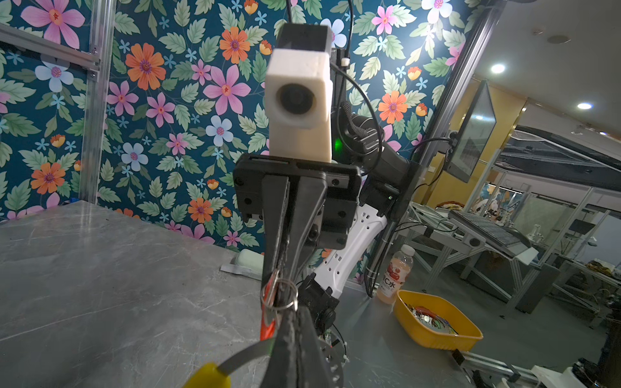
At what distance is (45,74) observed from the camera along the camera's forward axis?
1.764 feet

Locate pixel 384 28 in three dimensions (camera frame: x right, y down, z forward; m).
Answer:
(0.246, -0.445, 0.615)

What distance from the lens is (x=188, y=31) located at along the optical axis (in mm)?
630

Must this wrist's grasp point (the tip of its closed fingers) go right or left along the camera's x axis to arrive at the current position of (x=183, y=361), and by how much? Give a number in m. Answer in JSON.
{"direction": "left", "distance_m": 0.202}

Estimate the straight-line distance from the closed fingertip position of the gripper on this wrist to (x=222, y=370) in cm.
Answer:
4.3

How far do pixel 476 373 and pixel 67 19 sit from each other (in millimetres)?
1369

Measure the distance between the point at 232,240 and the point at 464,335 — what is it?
817mm

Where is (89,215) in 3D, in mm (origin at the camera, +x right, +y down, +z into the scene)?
(-614, 53, 639)

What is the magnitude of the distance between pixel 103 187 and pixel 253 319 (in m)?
0.68

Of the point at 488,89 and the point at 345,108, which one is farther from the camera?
the point at 488,89

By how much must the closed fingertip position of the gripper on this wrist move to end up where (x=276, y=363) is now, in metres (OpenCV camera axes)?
(-0.006, -0.004, -0.029)

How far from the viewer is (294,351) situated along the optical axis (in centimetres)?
6.9

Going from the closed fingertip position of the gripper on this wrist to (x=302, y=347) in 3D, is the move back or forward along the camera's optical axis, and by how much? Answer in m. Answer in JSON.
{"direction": "back", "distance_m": 0.024}

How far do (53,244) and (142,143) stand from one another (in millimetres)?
342

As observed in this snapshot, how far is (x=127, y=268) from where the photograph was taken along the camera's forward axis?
0.52 meters

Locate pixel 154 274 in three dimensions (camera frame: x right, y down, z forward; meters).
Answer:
(-0.351, 0.178, 0.534)

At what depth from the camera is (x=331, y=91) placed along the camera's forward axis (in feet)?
0.44

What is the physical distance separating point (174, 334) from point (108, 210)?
0.50 metres

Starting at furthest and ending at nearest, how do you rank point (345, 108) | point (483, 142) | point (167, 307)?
point (483, 142), point (167, 307), point (345, 108)

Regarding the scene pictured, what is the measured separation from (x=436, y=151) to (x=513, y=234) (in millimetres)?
330

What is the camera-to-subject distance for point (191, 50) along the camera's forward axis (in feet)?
2.11

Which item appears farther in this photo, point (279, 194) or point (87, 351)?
point (87, 351)

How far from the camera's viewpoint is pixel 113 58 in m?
0.65

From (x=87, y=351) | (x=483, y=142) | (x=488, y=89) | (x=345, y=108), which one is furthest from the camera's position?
(x=483, y=142)

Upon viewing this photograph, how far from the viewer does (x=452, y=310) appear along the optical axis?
2.442ft

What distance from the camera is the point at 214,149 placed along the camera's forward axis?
716 millimetres

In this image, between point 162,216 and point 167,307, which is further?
point 162,216
